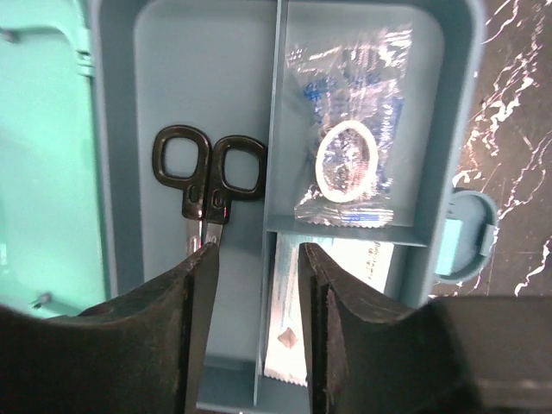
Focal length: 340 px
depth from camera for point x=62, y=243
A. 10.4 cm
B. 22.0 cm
B

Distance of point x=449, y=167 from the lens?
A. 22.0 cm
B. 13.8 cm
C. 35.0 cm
B

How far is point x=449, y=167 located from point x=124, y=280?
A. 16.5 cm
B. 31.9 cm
A

